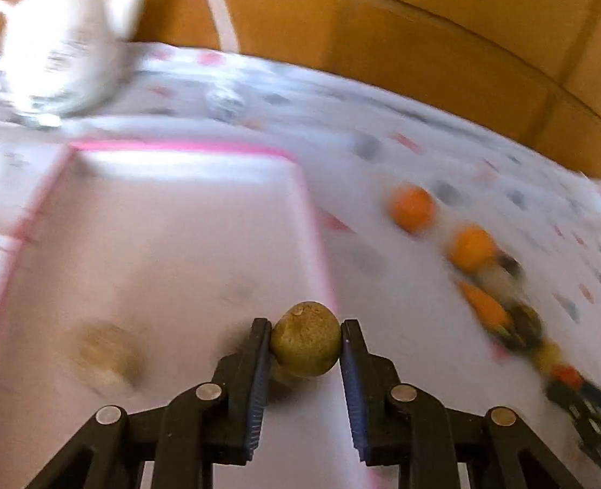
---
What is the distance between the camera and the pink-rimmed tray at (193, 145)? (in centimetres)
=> ~23.8 cm.
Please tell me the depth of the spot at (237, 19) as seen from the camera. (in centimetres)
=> ~36.0 cm.
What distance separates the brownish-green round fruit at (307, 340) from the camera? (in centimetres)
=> ~10.3 cm.
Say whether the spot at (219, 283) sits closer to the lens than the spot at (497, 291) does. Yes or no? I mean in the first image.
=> Yes.
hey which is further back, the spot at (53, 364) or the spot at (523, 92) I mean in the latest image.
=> The spot at (523, 92).
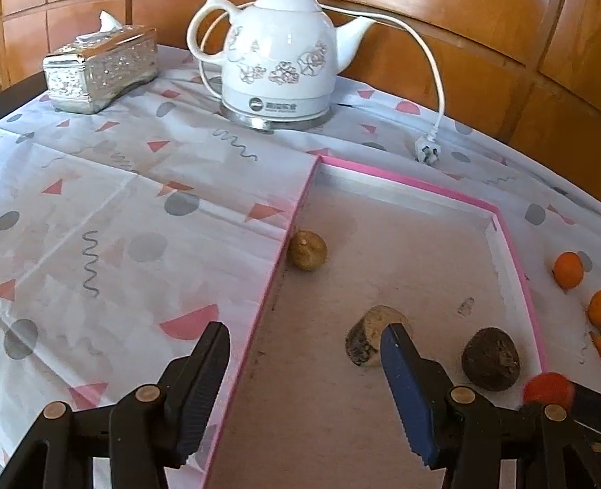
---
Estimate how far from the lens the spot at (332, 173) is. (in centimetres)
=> ~29.5 cm.
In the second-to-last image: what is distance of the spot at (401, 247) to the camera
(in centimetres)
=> ~26.1 cm.
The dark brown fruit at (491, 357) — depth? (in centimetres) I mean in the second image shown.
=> ~17.0 cm.
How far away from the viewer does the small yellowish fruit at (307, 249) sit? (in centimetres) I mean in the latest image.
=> ~21.5 cm.
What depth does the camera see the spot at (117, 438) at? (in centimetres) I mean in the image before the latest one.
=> ~5.5 cm.
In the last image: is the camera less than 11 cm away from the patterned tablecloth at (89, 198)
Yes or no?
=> No.
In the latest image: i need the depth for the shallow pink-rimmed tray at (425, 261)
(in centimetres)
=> ~25.3 cm.
